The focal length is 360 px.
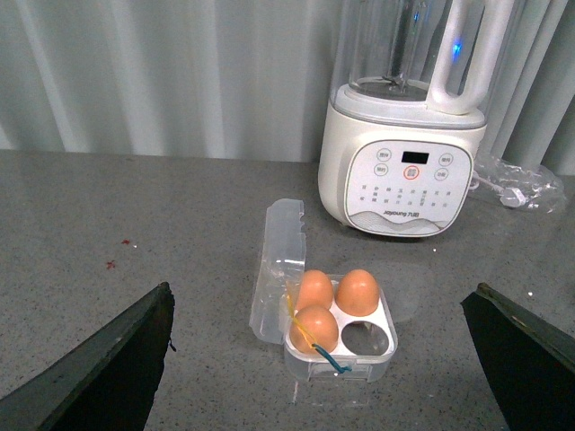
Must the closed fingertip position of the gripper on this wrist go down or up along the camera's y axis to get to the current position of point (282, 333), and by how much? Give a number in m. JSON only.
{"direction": "down", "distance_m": 0.072}

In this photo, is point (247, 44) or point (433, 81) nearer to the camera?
point (433, 81)

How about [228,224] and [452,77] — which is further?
[228,224]

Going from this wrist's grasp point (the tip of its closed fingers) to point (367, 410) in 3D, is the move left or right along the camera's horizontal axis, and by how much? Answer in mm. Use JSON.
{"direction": "right", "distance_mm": 57}

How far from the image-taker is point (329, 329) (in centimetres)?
29.3

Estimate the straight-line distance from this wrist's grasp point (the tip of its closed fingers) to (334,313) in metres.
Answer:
0.25

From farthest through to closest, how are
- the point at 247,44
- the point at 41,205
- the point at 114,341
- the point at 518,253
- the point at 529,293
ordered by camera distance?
1. the point at 247,44
2. the point at 41,205
3. the point at 518,253
4. the point at 529,293
5. the point at 114,341

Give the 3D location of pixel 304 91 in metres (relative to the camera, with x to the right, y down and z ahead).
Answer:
(0.031, -0.237, 0.654)

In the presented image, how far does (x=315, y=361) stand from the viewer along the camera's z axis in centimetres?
29.5

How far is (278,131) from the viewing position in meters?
0.70

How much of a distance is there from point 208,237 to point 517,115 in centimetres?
60.2

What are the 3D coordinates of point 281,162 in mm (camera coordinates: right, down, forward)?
(-11, -118, 734)

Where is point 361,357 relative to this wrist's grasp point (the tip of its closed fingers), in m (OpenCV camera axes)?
(0.053, 0.092, 0.193)

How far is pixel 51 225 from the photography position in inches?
19.99

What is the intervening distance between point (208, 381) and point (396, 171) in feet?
1.01

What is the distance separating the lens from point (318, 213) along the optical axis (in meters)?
0.56

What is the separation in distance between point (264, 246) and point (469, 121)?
314 mm

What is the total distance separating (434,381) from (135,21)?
0.68 meters

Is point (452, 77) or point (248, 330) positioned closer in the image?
point (248, 330)

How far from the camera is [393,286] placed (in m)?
0.43

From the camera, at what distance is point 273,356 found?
0.34m

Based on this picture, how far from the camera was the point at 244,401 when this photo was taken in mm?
295

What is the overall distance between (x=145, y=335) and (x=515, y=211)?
2.157ft

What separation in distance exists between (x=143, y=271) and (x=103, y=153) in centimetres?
42.8

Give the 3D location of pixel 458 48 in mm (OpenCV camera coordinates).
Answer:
(200, -201, 414)

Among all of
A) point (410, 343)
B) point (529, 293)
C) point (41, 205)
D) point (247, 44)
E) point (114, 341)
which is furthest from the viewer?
point (247, 44)

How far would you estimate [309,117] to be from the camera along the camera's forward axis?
0.68 metres
